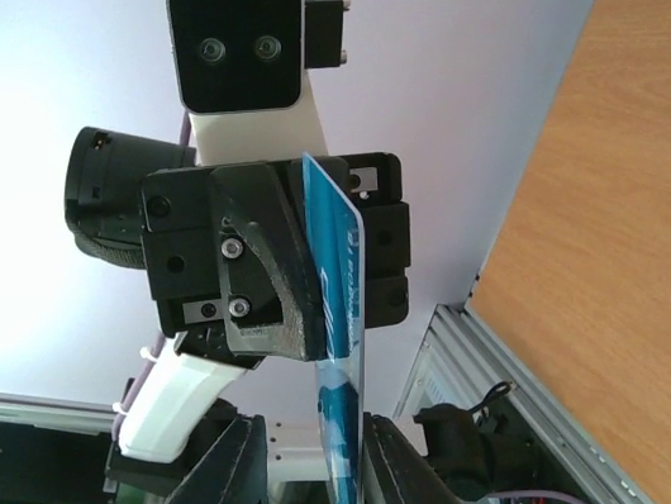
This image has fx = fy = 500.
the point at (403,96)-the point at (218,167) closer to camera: the point at (218,167)
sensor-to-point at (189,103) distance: 17.0 centimeters
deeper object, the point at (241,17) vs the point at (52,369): the point at (52,369)
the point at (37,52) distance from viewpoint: 55.4 centimeters
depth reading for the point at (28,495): 76.8 centimeters
